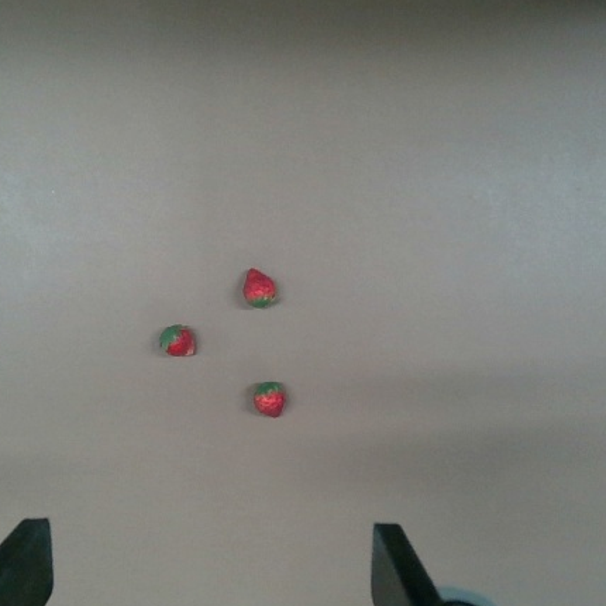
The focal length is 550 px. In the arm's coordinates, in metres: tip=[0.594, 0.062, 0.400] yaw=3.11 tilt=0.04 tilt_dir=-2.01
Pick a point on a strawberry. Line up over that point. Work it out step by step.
Strawberry: pixel (179, 343)
Spot straight below the gripper: (233, 360)
Offset right in the image ≈ -0.052 m
Offset up in the image ≈ 0.021 m
Image right, in the arm's axes = (cos(yaw), sin(yaw)) = (cos(3.11), sin(3.11)) = (-1.000, 0.032)
Image up, in the arm's axes = (-sin(yaw), cos(yaw)) = (-0.032, -1.000)
Move = offset right * image right + offset up * image up = -0.052 * (-1.000, 0.032) + 0.021 * (-0.032, -1.000) = (0.051, -0.023) m
New position = tip + move = (0.594, 0.062) + (0.051, -0.023) = (0.645, 0.039) m
Length of the move = sqrt(0.051^2 + (-0.023)^2) = 0.056 m
Already lined up (within 0.02 m)? 0.056 >= 0.02, so no
